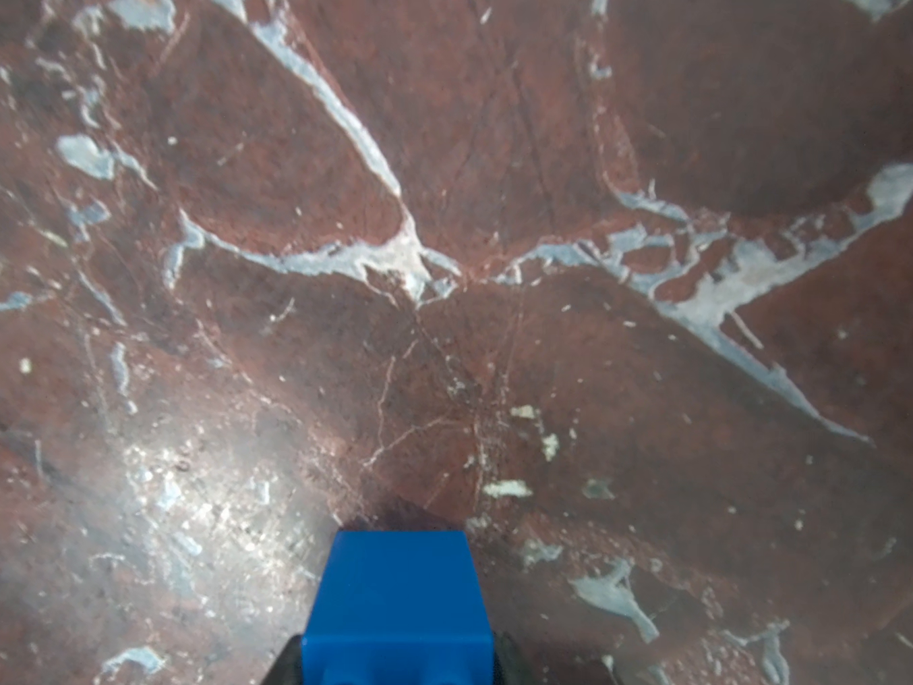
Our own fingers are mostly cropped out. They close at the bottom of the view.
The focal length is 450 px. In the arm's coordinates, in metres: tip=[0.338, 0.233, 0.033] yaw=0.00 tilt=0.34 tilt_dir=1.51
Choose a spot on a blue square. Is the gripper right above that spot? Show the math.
Blue square: at (394, 596)
Where the gripper would land: (400, 657)
Offset right in the picture: about -0.002 m
Offset up in the picture: about 0.016 m
Picture right, in the arm's axes = (cos(yaw), sin(yaw)) = (cos(0.00), sin(0.00)) = (1.000, 0.000)
Picture up, in the arm's axes = (-sin(yaw), cos(yaw)) = (0.000, 1.000)
Move = offset right * picture right + offset up * picture up = -0.002 * (1.000, 0.000) + 0.016 * (0.000, 1.000) = (-0.002, 0.016) m
Target = tip + move = (0.338, 0.233) + (-0.002, 0.016) = (0.336, 0.249) m
Distance to move = sqrt((-0.002)^2 + 0.016^2) = 0.016 m
Lined up (within 0.02 m)? 0.016 < 0.02, so yes
